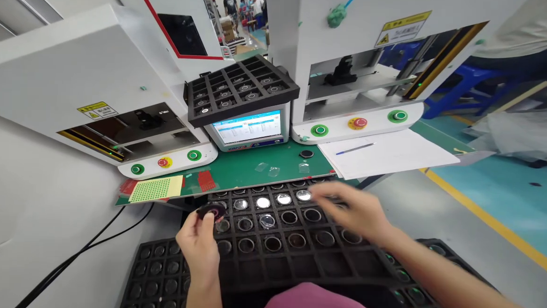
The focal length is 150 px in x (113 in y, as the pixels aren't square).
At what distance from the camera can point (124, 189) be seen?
19.77 inches

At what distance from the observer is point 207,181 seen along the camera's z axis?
0.517 metres

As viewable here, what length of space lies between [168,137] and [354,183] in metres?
1.098

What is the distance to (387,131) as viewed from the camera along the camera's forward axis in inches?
24.91

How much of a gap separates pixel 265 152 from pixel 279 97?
286 millimetres

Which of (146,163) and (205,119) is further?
(146,163)

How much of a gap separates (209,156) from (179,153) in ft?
0.403

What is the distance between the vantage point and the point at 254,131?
1.739 ft

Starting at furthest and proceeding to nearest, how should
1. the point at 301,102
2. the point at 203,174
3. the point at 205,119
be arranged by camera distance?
1. the point at 203,174
2. the point at 301,102
3. the point at 205,119

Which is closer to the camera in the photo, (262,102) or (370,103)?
(262,102)

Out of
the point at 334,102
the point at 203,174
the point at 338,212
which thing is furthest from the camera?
the point at 334,102

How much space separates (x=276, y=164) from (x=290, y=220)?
0.235 m

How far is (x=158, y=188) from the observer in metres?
0.505

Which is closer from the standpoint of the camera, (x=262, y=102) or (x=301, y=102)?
(x=262, y=102)

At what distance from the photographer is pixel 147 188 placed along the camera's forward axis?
50.2 cm

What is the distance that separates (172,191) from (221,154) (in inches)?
10.69

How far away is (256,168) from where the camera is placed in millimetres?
549

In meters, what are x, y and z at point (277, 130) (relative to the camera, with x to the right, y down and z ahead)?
(0.008, -0.109, 0.555)

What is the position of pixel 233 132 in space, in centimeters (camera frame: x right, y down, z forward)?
(-14.1, -10.0, 50.8)

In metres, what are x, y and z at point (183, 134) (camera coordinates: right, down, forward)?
(-0.393, -0.116, 0.590)

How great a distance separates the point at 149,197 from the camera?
478 mm

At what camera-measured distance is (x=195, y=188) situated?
1.643 feet

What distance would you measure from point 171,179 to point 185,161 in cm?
11.9
